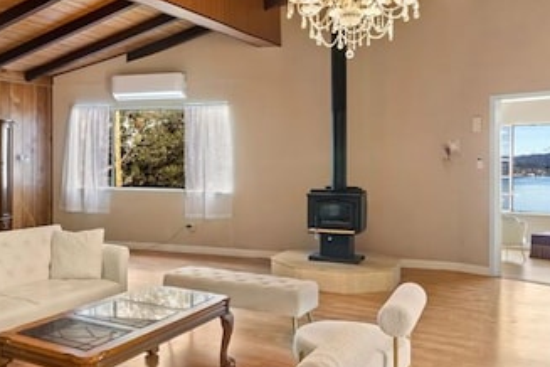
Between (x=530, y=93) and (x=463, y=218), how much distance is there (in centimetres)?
154

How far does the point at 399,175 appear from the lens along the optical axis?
7303 millimetres

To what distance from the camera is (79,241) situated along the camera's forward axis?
168 inches

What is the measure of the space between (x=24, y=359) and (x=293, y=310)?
6.53 feet

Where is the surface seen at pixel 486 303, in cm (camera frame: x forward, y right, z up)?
(563, 190, -110)

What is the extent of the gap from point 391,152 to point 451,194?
847mm

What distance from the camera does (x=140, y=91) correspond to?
26.6 feet

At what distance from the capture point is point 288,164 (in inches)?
305

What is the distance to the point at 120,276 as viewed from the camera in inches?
169

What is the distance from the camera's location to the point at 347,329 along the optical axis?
300 centimetres

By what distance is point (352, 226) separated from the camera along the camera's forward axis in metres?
6.52

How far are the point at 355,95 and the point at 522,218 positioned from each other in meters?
3.75

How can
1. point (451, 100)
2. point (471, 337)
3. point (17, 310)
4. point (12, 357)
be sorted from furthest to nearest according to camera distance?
1. point (451, 100)
2. point (471, 337)
3. point (17, 310)
4. point (12, 357)

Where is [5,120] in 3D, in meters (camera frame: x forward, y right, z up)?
(7.47, -3.80, 0.89)

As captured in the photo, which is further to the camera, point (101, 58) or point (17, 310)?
point (101, 58)

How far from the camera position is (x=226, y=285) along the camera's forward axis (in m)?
4.26

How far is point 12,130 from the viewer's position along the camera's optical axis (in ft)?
25.1

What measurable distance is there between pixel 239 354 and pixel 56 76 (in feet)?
21.2

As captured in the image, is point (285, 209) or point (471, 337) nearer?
point (471, 337)

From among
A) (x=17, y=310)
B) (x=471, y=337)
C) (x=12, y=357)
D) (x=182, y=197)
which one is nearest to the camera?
(x=12, y=357)

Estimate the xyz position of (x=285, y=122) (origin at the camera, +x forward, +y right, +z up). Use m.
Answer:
(7.74, 0.11, 0.83)

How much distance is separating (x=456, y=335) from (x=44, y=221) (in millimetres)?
6590

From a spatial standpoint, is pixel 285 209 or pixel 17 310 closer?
pixel 17 310
